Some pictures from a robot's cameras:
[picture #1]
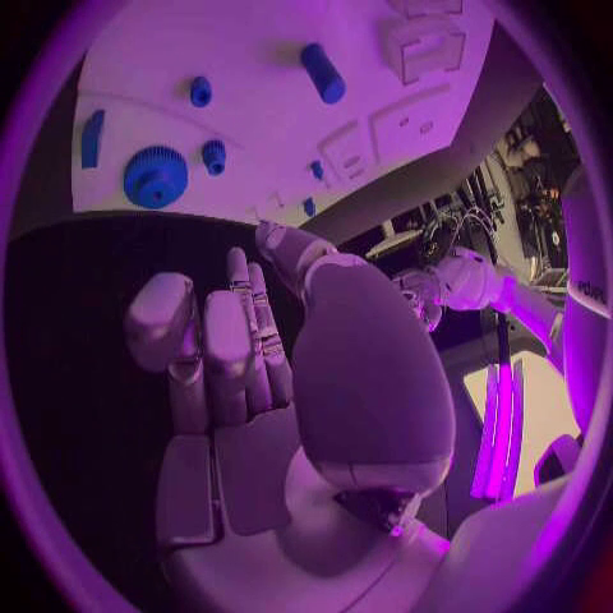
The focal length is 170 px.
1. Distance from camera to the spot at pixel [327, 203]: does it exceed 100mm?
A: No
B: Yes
B: Yes
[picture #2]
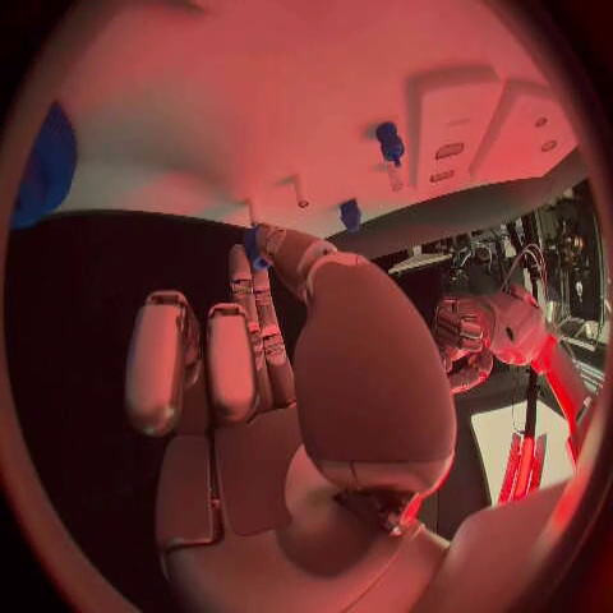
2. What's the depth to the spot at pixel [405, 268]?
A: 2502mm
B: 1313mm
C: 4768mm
B: 1313mm
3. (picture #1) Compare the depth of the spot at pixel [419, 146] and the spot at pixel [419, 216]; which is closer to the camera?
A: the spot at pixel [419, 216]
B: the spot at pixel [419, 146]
B: the spot at pixel [419, 146]
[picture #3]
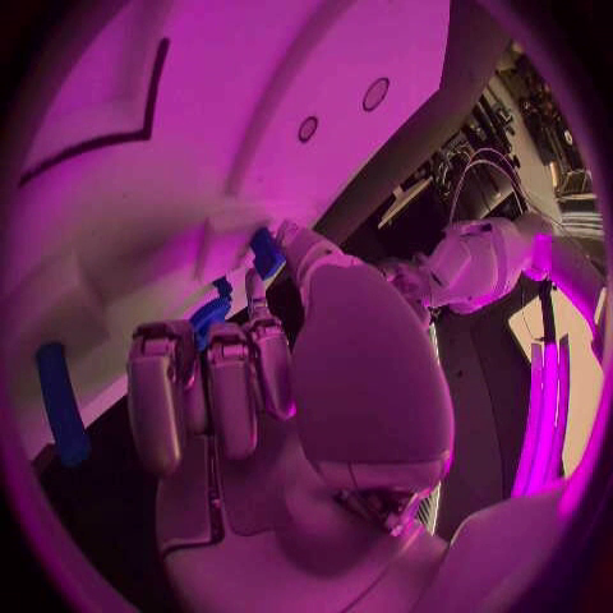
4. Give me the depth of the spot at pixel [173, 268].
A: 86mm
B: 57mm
A: 86mm
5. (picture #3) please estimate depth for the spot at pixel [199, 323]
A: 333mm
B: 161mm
B: 161mm
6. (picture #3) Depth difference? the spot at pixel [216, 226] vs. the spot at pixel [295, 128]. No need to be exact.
21mm
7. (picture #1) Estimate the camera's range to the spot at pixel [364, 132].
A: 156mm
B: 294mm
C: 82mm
A: 156mm
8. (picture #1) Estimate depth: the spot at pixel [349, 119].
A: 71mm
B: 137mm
B: 137mm
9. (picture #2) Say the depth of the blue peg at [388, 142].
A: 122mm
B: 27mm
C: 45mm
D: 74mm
D: 74mm
